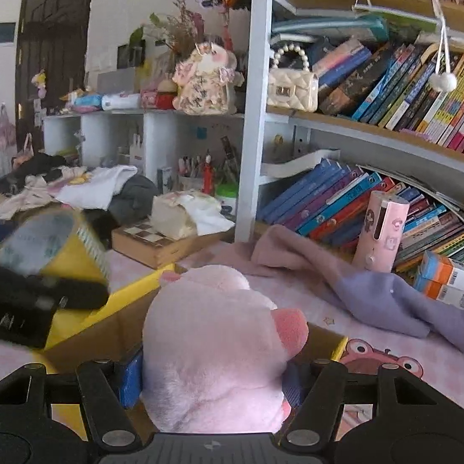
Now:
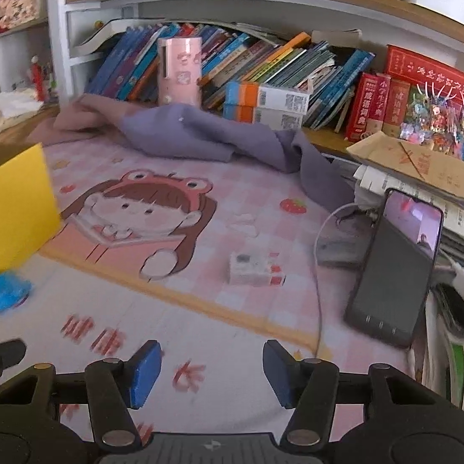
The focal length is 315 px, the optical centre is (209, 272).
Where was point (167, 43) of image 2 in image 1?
[387, 205]
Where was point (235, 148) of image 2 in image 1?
[432, 328]
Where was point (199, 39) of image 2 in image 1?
[409, 205]
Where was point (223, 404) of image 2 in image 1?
out of view
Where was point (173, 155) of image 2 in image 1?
[381, 326]
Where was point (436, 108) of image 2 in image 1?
out of view
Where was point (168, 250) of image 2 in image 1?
hidden
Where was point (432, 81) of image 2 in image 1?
out of view
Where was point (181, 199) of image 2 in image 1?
hidden
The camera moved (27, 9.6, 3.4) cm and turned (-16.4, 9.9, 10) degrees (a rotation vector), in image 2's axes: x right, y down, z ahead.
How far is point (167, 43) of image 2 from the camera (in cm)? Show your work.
Same point in image 1: (387, 205)
Lens distortion: too large to triangulate
Depth by eye: about 43.8 cm
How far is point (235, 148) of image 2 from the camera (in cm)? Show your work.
Same point in image 1: (432, 328)
Lens distortion: too large to triangulate
Depth by eye: about 48.4 cm
